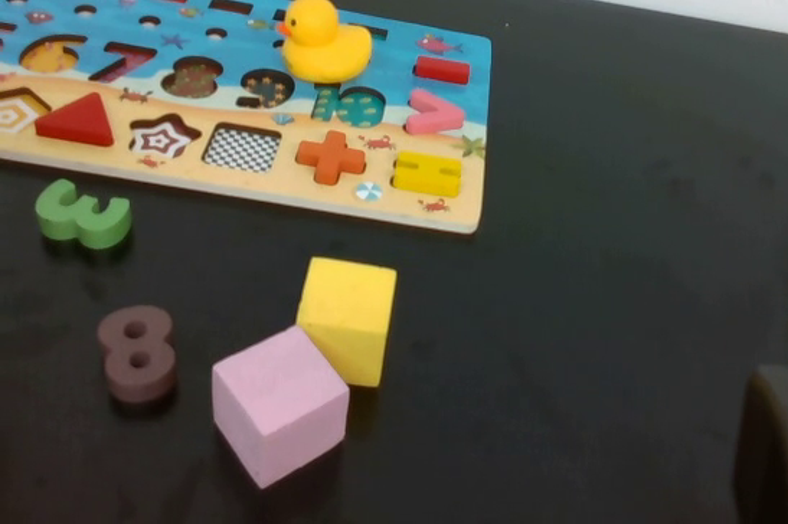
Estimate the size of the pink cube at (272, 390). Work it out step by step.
Physical span ≈ 4.4 cm
Endpoints: (247, 349), (314, 458)
Apparent span = √((314 − 247)² + (458 − 349)²) = 128 px
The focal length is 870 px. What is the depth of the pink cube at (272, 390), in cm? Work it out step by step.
Depth = focal length × physical span / apparent span = 870 × 4.4 / 128 = 29.9 cm
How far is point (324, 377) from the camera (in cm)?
29.4
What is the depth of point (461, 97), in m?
0.476
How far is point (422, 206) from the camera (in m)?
0.403
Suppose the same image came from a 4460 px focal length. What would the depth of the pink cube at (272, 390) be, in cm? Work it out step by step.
Depth = focal length × physical span / apparent span = 4460 × 4.4 / 128 = 153.3 cm
